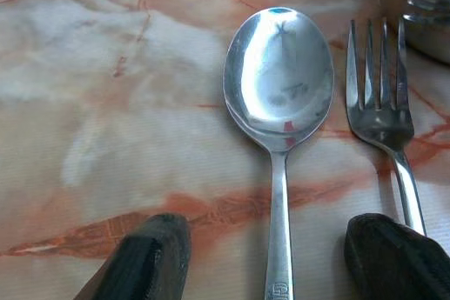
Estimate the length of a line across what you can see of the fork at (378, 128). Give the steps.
Real size: about 2.3 cm
Edges: (353, 131), (412, 125)
Apparent size = sqrt((412 - 353)^2 + (131 - 125)^2) = 59 px
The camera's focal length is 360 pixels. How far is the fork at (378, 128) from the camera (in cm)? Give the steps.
Depth = focal length * real size / apparent size = 360 * 2.3 / 59 = 14.0 cm
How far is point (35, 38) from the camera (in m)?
0.165
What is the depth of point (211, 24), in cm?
16.6
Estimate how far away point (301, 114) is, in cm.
12.6
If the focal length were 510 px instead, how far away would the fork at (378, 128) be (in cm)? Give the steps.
Depth = focal length * real size / apparent size = 510 * 2.3 / 59 = 19.9 cm
